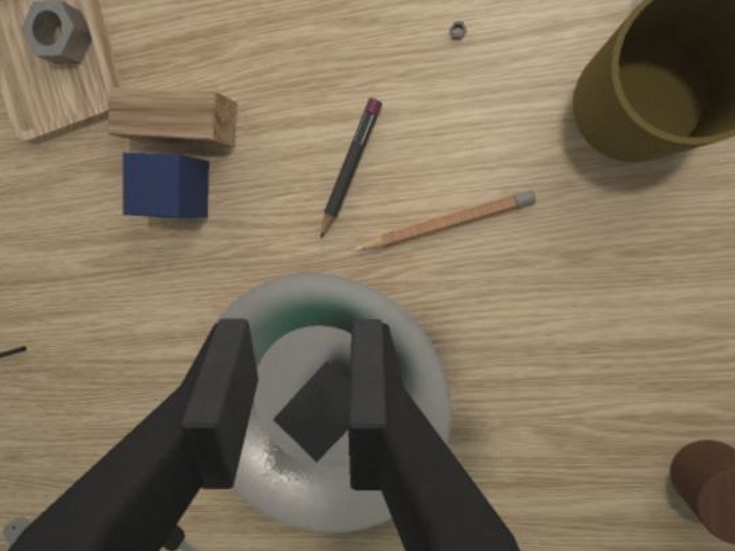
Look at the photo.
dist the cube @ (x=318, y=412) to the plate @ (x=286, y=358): 5.8 cm
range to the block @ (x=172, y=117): 32.9 cm
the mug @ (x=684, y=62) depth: 30.1 cm
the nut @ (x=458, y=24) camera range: 32.0 cm
